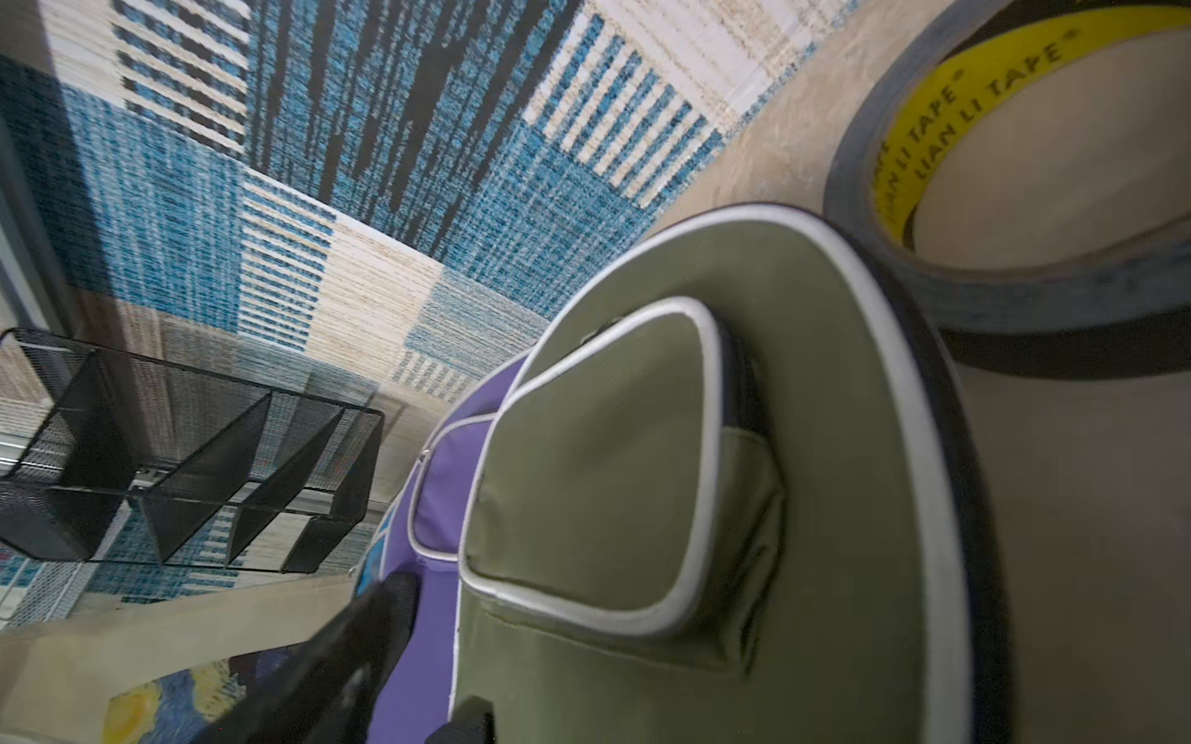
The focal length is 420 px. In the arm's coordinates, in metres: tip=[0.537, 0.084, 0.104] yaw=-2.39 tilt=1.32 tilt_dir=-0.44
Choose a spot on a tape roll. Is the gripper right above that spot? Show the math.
Tape roll: at (1032, 194)
Where the gripper would land: (805, 641)
Gap right in the picture ≈ 0.105 m
Gap up in the picture ≈ 0.093 m
Picture right, in the arm's axes = (cos(yaw), sin(yaw)) = (cos(-2.39), sin(-2.39)) = (-0.731, -0.683)
Picture up, in the arm's axes = (-sin(yaw), cos(yaw)) = (0.683, -0.731)
Move = gap right × picture right + gap up × picture up = 0.105 × (-0.731, -0.683) + 0.093 × (0.683, -0.731) = (-0.013, -0.140) m
Target = tip + move = (0.537, 0.084) + (-0.013, -0.140) = (0.524, -0.056) m
Distance to move = √((-0.013)² + (-0.140)²) = 0.141 m
Lined up (within 0.02 m)? 0.141 ≥ 0.02, so no
